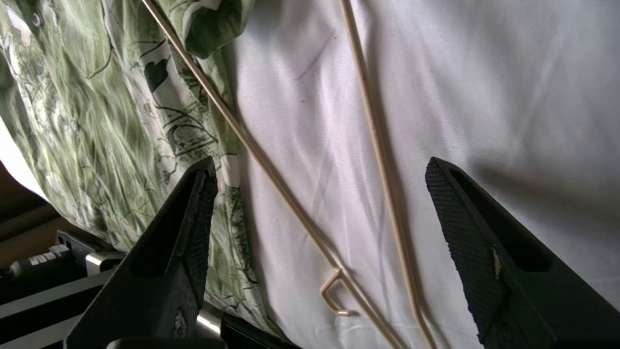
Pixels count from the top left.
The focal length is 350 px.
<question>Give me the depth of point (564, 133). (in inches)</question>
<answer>4</answer>
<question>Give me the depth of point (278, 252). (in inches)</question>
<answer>9</answer>
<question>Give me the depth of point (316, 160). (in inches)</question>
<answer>7</answer>
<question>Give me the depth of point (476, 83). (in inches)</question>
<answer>5</answer>
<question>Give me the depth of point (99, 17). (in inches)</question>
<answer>10</answer>
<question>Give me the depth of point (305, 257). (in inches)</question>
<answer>8</answer>
